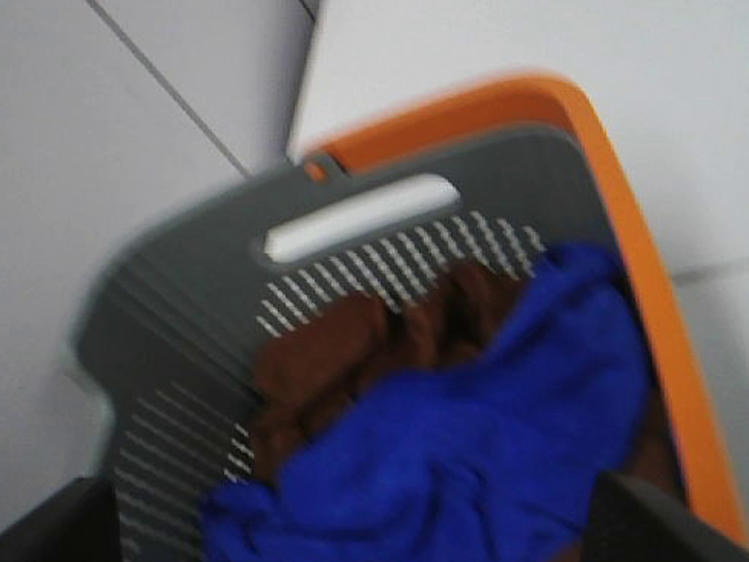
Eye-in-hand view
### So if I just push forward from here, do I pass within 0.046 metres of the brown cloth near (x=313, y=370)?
No.

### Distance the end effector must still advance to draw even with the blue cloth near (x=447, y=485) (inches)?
It's 8.9 inches.

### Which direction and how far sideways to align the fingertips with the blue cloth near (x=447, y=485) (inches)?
Close to 2.1 inches to the right.

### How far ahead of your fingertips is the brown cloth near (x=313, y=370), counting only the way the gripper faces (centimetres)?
29.6 centimetres from the fingertips.

